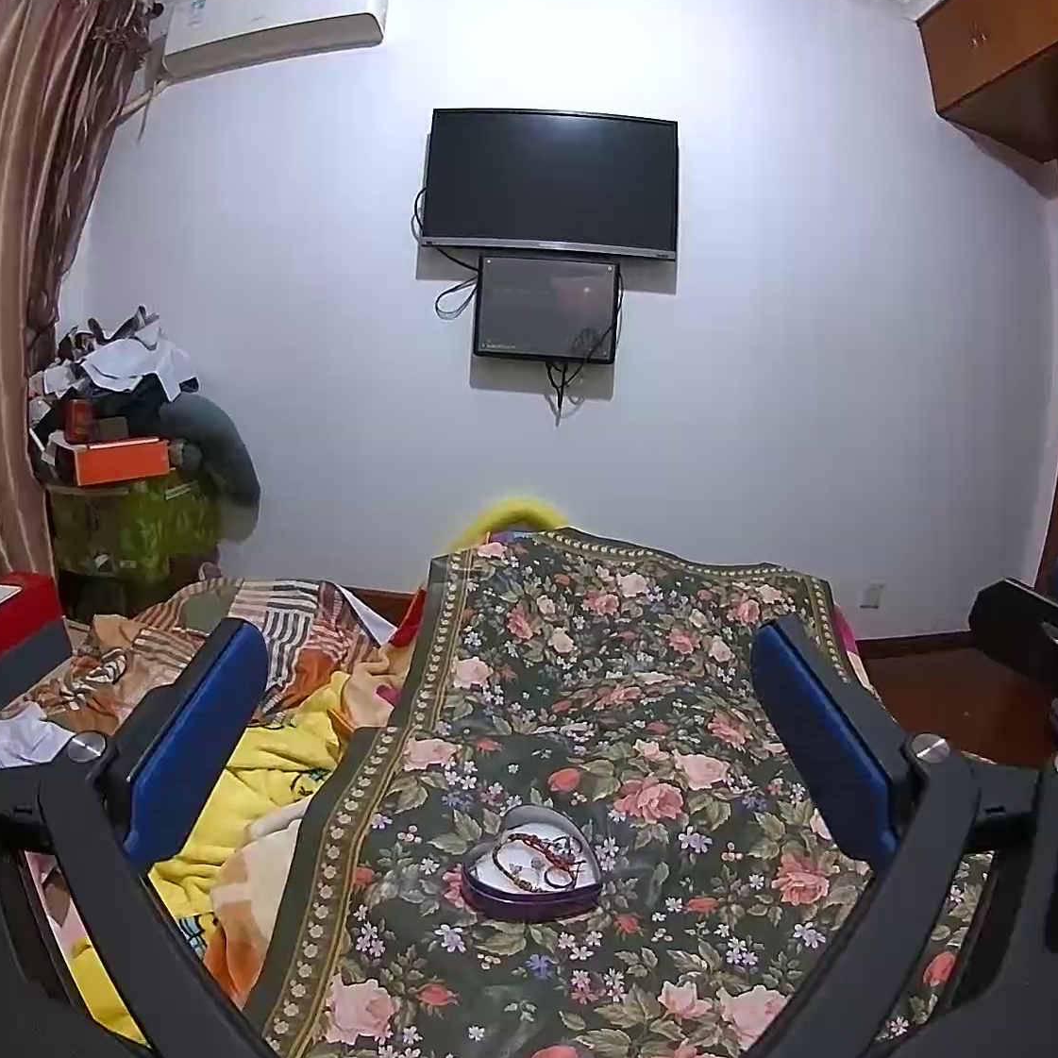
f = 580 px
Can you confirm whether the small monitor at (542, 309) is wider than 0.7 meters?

no

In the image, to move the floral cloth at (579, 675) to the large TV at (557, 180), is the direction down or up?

up

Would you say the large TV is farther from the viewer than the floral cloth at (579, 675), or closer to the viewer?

farther

